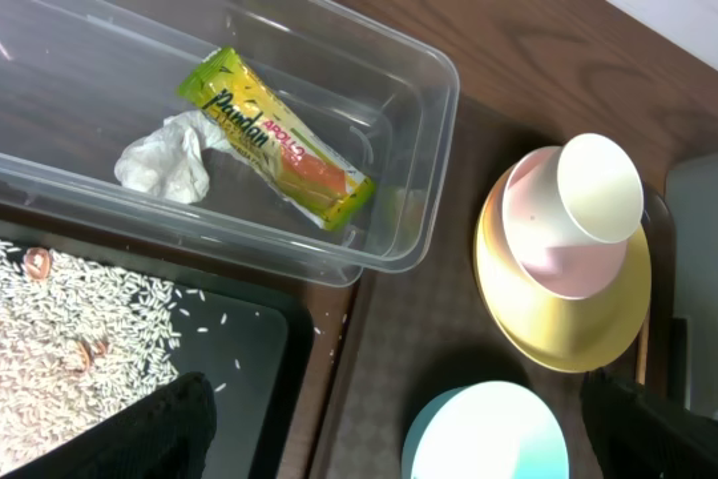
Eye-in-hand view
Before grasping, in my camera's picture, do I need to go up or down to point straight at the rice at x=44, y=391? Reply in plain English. Go down.
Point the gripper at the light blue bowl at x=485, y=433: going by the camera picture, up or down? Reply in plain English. Down in the wrist-cam view.
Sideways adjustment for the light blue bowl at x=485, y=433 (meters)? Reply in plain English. 0.067 metres right.
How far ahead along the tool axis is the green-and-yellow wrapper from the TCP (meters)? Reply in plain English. Estimated 0.213 metres.
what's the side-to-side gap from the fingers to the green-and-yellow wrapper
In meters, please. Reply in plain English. My estimate is 0.070 metres left.
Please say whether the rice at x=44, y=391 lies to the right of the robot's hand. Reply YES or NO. NO.
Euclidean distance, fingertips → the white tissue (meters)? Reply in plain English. About 0.215 metres from the white tissue.
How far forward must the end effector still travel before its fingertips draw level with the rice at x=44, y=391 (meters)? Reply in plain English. Close to 0.105 metres.
